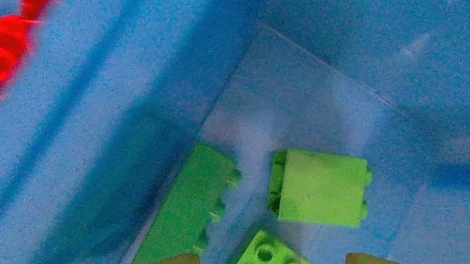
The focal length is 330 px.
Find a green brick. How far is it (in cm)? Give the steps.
Pixel: (193, 203)
Opposite edges: (163, 204), (204, 226)
Size in the image = √((204 − 163)² + (226 − 204)²) = 47 px
Actual size ≈ 1.9 cm
Depth = focal length × actual size ÷ size in the image = 330 × 1.9 ÷ 47 = 13.3 cm
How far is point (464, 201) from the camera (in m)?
0.16
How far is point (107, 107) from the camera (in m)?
0.06
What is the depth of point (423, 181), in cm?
18.6
